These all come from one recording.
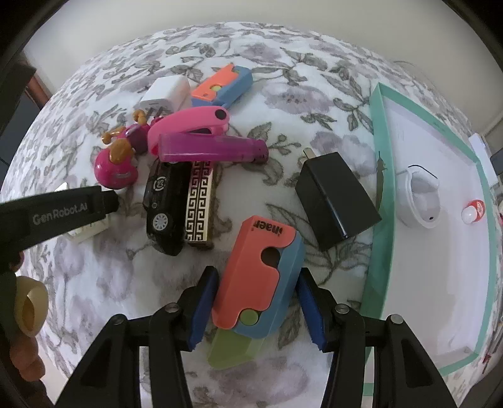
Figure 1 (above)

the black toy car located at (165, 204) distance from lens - 104 mm
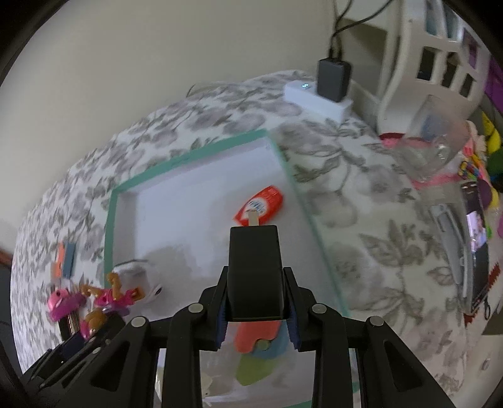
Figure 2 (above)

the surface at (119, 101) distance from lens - 314 mm
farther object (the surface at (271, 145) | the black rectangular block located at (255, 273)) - the surface at (271, 145)
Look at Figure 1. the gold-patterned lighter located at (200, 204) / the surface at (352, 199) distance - 90 mm
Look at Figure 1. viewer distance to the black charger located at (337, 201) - 97 mm
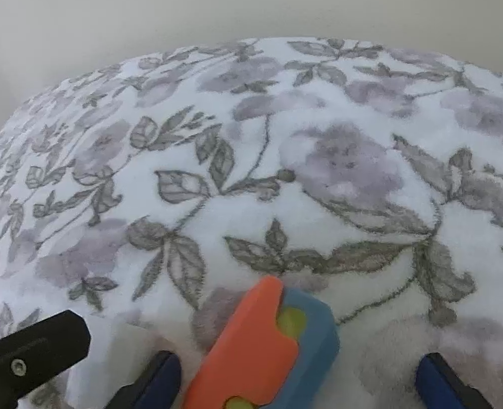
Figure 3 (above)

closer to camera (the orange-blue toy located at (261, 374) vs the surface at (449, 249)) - the orange-blue toy located at (261, 374)
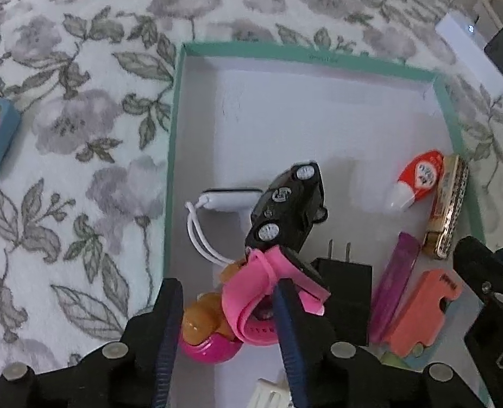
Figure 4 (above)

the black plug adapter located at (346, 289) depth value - 188 mm
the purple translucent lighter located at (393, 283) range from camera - 213 mm
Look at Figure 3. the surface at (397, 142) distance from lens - 173 mm
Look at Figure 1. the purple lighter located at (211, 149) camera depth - 115 mm
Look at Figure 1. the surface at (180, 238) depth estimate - 109 mm
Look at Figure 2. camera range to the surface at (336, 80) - 204 mm
